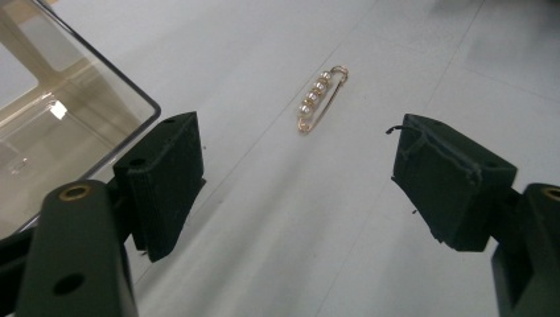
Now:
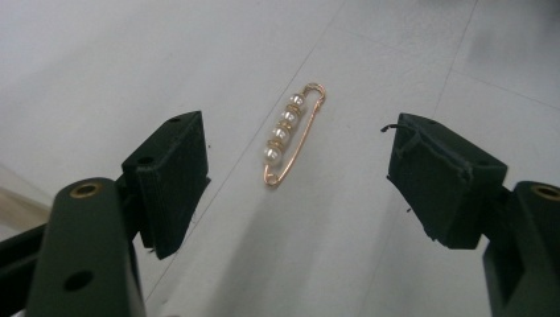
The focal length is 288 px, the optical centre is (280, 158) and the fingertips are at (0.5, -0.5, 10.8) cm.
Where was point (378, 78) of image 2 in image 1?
[390, 66]
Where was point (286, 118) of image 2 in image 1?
[317, 87]
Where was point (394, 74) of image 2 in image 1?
[403, 64]
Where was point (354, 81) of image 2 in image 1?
[371, 67]
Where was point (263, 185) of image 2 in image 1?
[298, 131]
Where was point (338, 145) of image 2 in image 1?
[356, 109]
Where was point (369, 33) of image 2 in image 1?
[385, 35]
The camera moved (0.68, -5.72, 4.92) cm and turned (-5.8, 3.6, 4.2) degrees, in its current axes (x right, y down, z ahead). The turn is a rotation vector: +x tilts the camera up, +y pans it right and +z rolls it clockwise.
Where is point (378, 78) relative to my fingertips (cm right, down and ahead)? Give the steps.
Match in image 1: (390, 66)
Lens distortion: small
Corrected for the turn = (390, 66) rotated by (5.8, -3.6, -4.2) degrees = (365, 28)
Disparity in y = 28 - 78 = -50 px
Pixels from centre = 28 - 158 = -130 px
Depth = (focal length * move down - pixels from centre * move ahead) / disparity = (288 * (-5.72) - (-130) * 4.92) / (-50) = (-1647.36 - (-639.6)) / (-50) = -1007.76 / (-50) = 20.2 cm
Right of the camera = (x - centre x) * depth / focal length = (378 - 280) * 20.2 / 288 = 6.9 cm
Down from the camera = (y - centre y) * depth / focal length = (78 - 158) * 20.2 / 288 = -5.6 cm
Offset = (right, down, depth) - fingertips = (6.9, -5.6, 20.2) - (0.5, -0.5, 10.8) = (6.4, -5.1, 9.4) cm
If I closed now, would that point be between the fingertips? no
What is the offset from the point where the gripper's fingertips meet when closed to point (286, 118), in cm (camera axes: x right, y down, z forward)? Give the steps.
Match in image 1: (317, 87)
Lens distortion: small
Corrected for the turn = (317, 87) rotated by (5.8, -3.6, -4.2) degrees = (293, 54)
Disparity in y = 54 - 118 = -64 px
Pixels from centre = 54 - 158 = -104 px
Depth = (focal length * move down - pixels from centre * move ahead) / disparity = (288 * (-5.72) - (-104) * 4.92) / (-64) = (-1647.36 - (-511.68)) / (-64) = -1135.68 / (-64) = 17.7 cm
Right of the camera = (x - centre x) * depth / focal length = (286 - 280) * 17.7 / 288 = 0.4 cm
Down from the camera = (y - centre y) * depth / focal length = (118 - 158) * 17.7 / 288 = -2.5 cm
Offset = (right, down, depth) - fingertips = (0.4, -2.5, 17.7) - (0.5, -0.5, 10.8) = (-0.1, -2.0, 6.9) cm
If I closed now, would that point be between the fingertips? no
